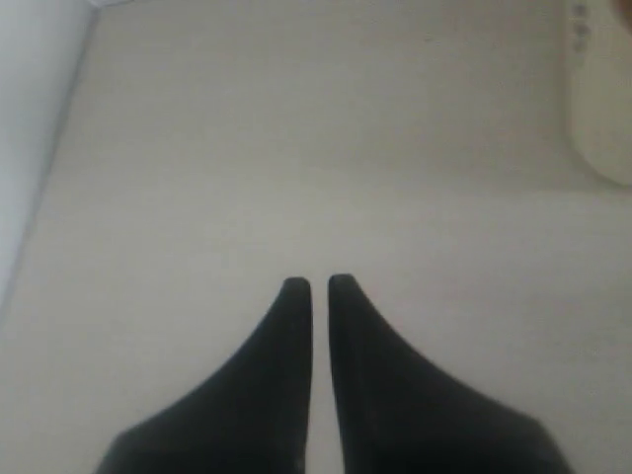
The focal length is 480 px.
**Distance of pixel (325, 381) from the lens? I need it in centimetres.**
8.5

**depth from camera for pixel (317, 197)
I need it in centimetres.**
39.4

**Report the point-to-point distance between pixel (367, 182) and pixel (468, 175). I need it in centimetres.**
7.6

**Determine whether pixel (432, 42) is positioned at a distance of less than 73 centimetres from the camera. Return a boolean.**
True

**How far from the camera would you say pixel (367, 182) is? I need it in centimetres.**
38.5

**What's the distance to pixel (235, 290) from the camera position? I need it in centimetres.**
38.3

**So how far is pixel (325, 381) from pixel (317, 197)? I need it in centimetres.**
31.2

